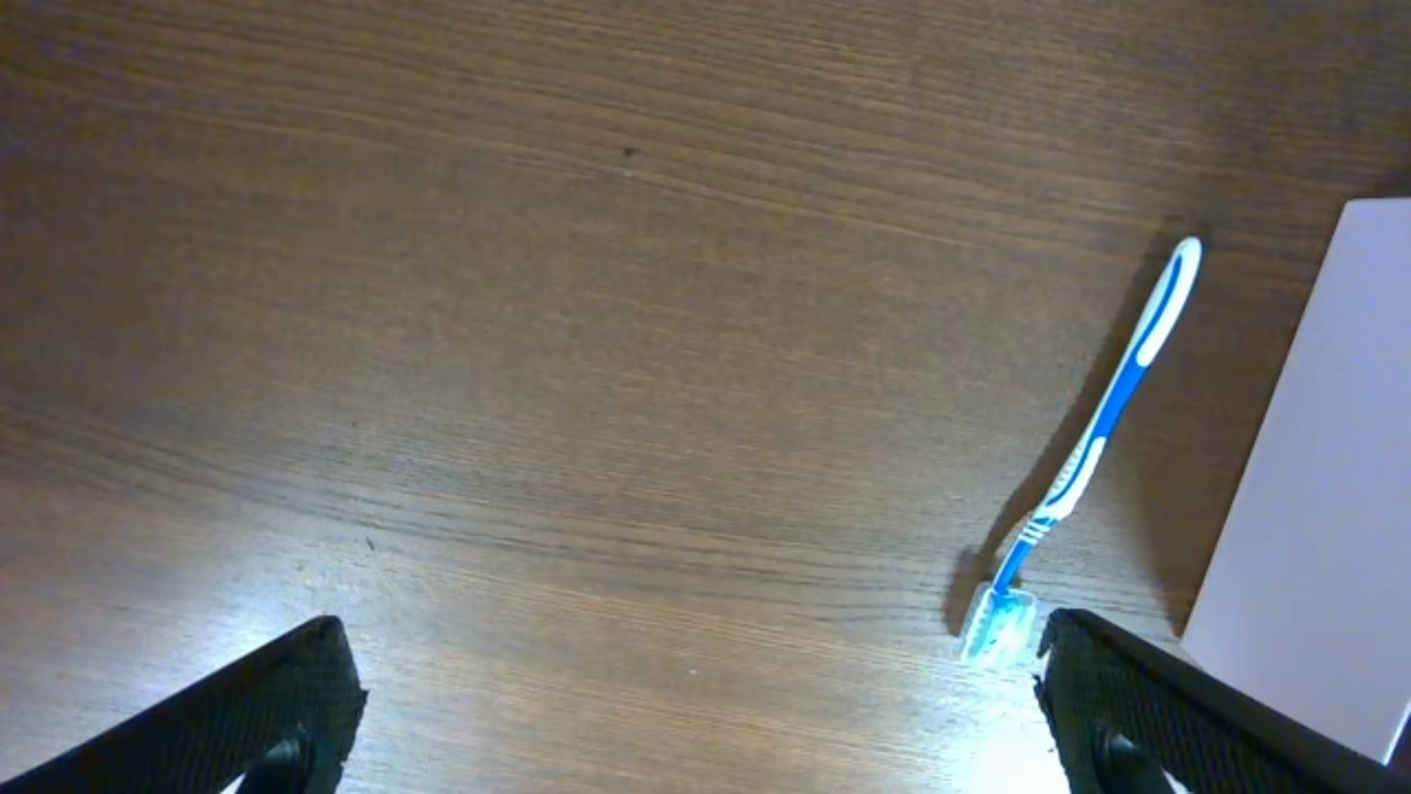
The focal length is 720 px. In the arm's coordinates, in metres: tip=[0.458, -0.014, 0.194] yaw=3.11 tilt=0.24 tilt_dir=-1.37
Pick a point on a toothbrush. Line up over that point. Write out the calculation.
Toothbrush: at (997, 629)
Going straight down, the gripper lands at: (734, 372)
Error right in the image ≈ 0.113 m
Error up in the image ≈ -0.106 m
Image right, in the arm's axes = (cos(yaw), sin(yaw)) = (cos(3.11), sin(3.11)) = (-1.000, 0.032)
Image up, in the arm's axes = (-sin(yaw), cos(yaw)) = (-0.032, -1.000)
Move = error right × image right + error up × image up = 0.113 × (-1.000, 0.032) + (-0.106) × (-0.032, -1.000) = (-0.110, 0.110) m
Target = tip + move = (0.458, -0.014) + (-0.110, 0.110) = (0.348, 0.096) m
Distance to move = √((-0.110)² + 0.110²) = 0.156 m
Lined up to begin with (within 0.02 m)? 0.156 ≥ 0.02, so no
